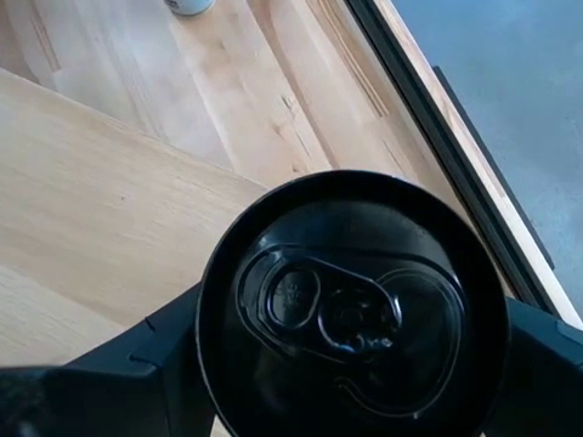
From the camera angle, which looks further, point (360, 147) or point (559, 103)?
point (559, 103)

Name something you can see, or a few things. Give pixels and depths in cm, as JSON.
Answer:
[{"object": "upright can", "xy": [352, 302], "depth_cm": 7.2}]

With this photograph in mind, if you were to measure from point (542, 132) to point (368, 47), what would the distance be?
1.141 m

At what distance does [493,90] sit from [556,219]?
472 mm

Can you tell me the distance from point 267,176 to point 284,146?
35mm

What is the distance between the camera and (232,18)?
0.424m

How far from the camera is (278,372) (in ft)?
0.236

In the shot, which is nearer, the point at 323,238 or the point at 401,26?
the point at 323,238

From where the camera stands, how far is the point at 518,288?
34.8cm

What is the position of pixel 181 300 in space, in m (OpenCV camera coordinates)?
(-0.024, 0.018, 0.086)

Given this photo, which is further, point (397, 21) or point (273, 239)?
point (397, 21)

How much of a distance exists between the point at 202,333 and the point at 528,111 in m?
1.500

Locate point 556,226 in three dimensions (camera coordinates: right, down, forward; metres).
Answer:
(0.839, 0.025, 1.200)

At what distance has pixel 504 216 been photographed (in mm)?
351

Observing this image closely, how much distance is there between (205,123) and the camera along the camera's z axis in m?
0.402

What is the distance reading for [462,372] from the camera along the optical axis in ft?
0.230

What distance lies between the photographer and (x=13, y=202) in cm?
24.3

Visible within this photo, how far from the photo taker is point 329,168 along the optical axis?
0.387 meters
